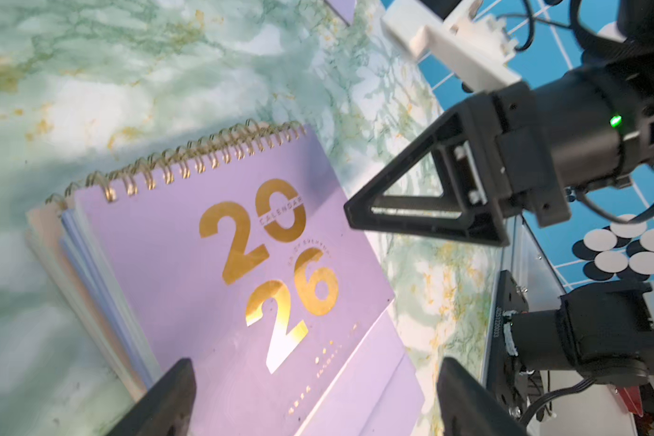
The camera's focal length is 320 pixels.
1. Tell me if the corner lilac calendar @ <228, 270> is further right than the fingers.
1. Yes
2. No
2. No
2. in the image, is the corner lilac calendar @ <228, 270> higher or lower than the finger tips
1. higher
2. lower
1. higher
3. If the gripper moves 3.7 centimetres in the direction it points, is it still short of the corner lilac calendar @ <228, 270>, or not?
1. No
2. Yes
2. Yes
